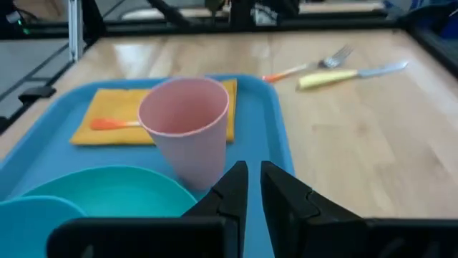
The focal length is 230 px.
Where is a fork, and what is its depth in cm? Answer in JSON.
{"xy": [331, 61], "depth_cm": 44.1}
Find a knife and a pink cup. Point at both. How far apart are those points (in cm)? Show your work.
Knife: at (318, 79), depth ~ 39.5 cm
Pink cup: at (184, 104), depth ~ 24.6 cm
Gap across the image ~ 20.8 cm
Depth gap = 39.5 - 24.6 = 14.9 cm
Distance = sqrt(gap across the image**2 + depth gap**2) = sqrt(20.8**2 + 14.9**2) = 25.6 cm
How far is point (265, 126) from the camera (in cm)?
33.2
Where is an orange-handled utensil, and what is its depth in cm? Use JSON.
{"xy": [101, 124], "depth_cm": 34.1}
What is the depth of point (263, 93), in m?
0.363
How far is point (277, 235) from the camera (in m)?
0.080
